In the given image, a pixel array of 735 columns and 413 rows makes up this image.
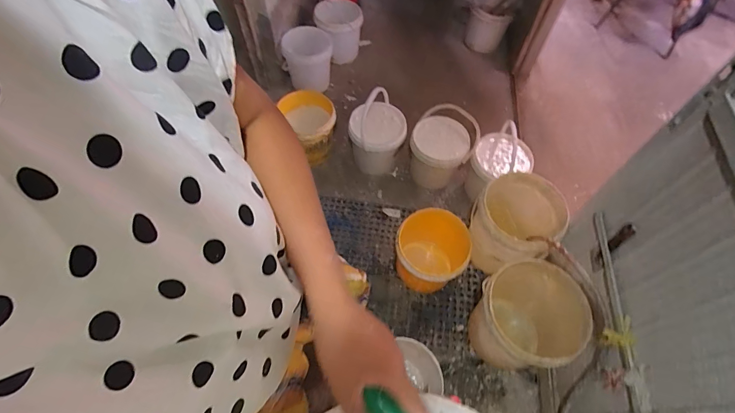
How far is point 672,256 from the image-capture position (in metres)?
0.875

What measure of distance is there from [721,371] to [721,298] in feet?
0.446

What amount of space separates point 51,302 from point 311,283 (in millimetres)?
209

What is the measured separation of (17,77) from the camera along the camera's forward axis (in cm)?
16.1

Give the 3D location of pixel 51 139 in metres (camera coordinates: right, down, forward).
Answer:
(-0.144, -0.031, 0.173)

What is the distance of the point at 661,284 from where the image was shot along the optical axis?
900mm

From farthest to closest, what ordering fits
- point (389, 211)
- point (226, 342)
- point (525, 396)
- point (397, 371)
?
point (389, 211) > point (525, 396) > point (397, 371) > point (226, 342)

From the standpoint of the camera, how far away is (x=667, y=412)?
0.774 m

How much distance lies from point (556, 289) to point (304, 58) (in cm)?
169.7

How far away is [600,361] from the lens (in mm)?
1012

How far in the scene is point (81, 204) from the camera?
0.188 m

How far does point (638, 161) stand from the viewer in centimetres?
102.9

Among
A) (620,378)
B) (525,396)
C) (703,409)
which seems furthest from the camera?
(525,396)

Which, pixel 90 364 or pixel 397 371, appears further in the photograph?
pixel 397 371

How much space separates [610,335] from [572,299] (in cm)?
29.0

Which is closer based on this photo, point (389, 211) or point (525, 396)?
point (525, 396)

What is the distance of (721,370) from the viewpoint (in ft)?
2.206

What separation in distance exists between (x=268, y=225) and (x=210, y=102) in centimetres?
10.5

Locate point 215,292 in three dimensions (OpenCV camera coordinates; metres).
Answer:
(-0.102, 0.058, 0.253)

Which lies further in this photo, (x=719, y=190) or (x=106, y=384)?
(x=719, y=190)

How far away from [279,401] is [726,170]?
96.7cm

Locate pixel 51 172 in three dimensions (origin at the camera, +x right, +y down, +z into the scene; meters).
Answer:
(-0.144, -0.016, 0.173)

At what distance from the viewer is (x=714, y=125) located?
78.8cm
